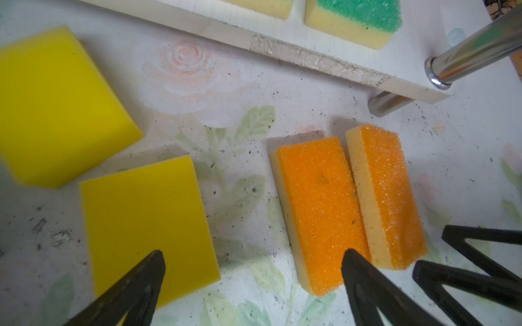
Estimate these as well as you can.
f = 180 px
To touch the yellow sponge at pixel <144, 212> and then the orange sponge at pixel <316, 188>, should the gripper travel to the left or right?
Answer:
right
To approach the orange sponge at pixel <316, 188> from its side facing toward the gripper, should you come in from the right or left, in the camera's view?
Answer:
left
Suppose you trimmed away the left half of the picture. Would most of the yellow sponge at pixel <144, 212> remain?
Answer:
no
